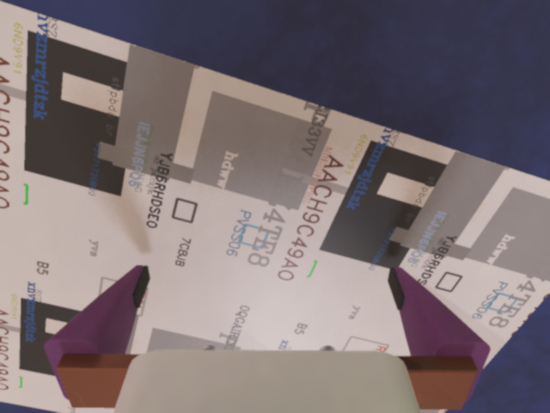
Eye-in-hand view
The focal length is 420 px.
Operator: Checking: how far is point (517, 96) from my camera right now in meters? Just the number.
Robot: 0.146
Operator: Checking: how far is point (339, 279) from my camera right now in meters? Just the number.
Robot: 0.188
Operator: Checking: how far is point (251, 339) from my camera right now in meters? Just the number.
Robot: 0.207
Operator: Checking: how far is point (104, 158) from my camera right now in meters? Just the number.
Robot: 0.158
